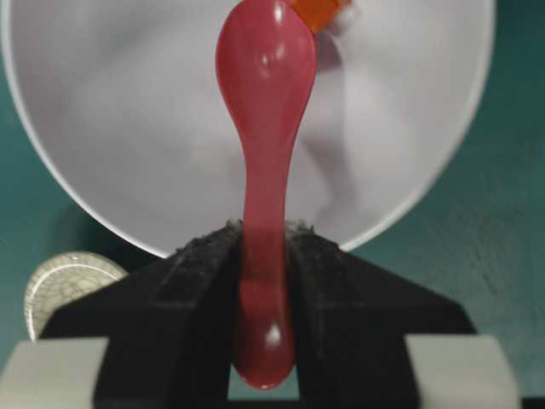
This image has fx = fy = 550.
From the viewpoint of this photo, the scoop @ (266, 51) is 170 millimetres away.
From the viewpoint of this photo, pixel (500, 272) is 249 millimetres away.
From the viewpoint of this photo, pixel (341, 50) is 221 millimetres away.
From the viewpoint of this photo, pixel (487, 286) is 251 millimetres away.
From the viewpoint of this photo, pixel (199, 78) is 231 millimetres away.
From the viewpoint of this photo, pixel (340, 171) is 210 millimetres away.
